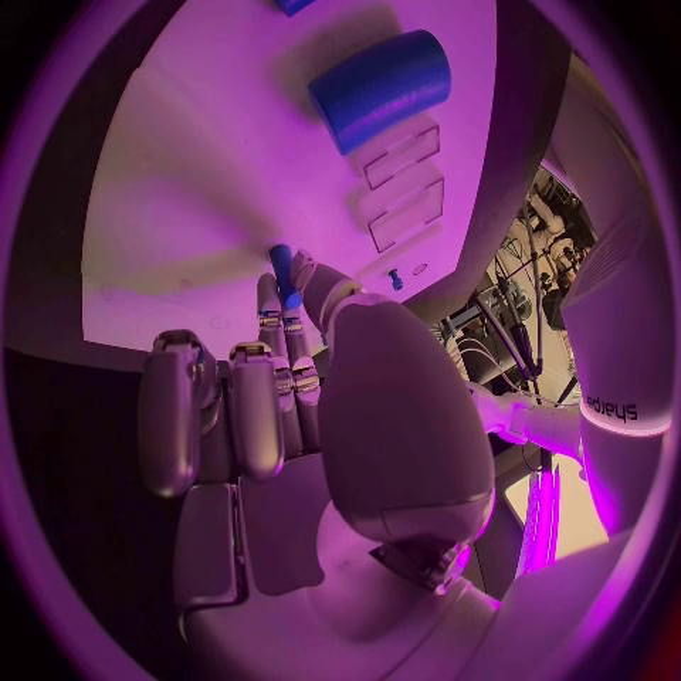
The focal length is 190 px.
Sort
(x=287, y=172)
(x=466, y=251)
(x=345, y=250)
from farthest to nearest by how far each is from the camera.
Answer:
(x=466, y=251), (x=345, y=250), (x=287, y=172)

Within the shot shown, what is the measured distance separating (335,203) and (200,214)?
9.3 centimetres

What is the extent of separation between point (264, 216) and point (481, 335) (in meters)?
1.67

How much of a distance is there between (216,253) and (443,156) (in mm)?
186

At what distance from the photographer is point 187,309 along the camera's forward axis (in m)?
0.15

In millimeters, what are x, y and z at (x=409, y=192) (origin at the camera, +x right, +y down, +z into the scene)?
(54, -86, 117)

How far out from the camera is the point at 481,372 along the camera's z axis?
3.889 ft

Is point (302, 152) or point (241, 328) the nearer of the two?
point (302, 152)

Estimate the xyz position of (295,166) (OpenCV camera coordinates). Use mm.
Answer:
(-24, -82, 94)

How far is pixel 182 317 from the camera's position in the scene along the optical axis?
0.501 ft

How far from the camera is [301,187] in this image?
10.7cm

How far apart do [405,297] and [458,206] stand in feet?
0.55

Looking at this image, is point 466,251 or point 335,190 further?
point 466,251

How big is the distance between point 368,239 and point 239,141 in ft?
0.43

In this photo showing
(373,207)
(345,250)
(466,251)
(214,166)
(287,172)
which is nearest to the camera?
(214,166)

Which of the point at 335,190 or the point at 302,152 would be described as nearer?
the point at 302,152

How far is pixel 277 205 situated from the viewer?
0.363 feet

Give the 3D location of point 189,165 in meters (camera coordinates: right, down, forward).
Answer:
(-0.076, -0.073, 0.065)

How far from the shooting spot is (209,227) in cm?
10.0

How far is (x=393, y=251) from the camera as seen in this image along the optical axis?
19.8 cm

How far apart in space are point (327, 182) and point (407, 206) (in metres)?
0.07

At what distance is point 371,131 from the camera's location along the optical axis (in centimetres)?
6.4

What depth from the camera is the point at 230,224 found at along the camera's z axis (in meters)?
0.11
